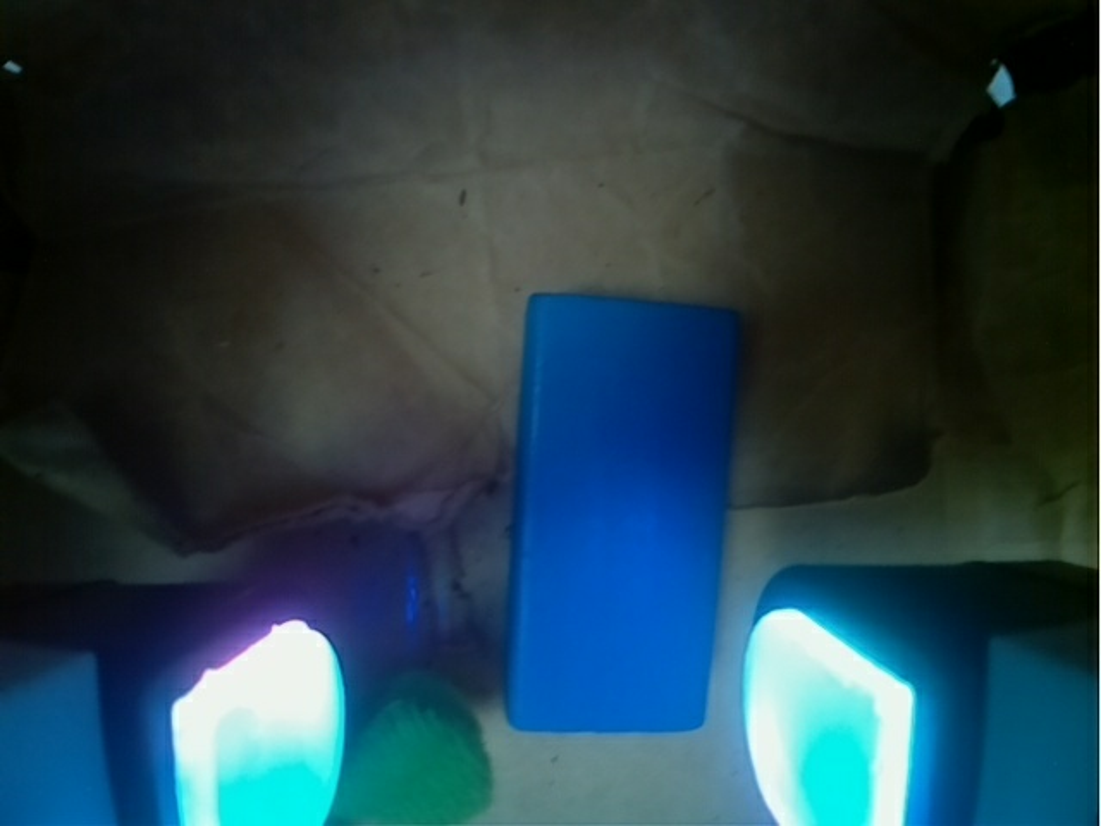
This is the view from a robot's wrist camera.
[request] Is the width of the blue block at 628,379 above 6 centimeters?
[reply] no
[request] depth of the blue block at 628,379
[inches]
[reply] about 3.0 inches
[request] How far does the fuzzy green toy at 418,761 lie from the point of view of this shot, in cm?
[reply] about 7.1 centimeters
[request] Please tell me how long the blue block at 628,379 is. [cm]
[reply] about 6.0 centimeters
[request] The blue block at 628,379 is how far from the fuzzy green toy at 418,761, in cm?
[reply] about 5.7 centimeters
